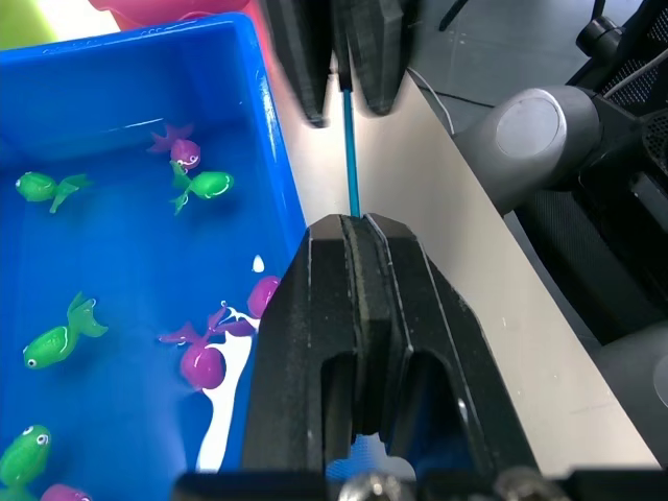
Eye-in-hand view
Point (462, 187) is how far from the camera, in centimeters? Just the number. 27.8
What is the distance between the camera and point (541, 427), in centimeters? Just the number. 20.2
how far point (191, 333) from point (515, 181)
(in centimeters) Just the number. 33.4
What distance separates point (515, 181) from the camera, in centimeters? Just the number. 39.9
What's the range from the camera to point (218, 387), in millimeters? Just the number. 190
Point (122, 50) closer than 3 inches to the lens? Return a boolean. False
